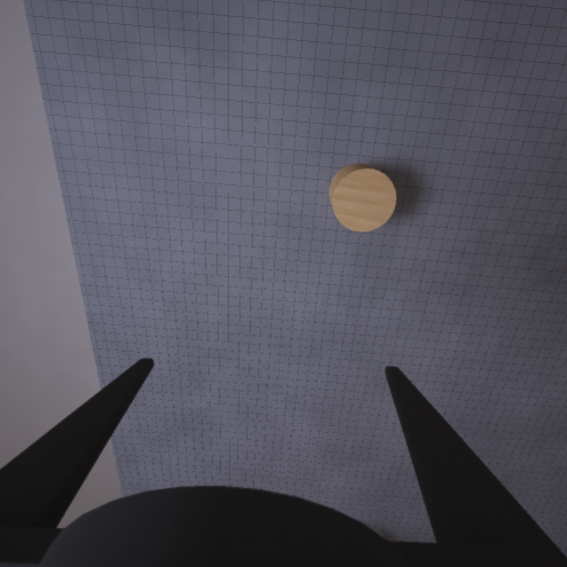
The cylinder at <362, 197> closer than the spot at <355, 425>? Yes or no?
yes
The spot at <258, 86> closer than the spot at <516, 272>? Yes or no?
yes
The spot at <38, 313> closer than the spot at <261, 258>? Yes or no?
no
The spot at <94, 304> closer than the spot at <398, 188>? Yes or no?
no
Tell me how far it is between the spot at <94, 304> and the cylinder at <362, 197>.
around 24 centimeters
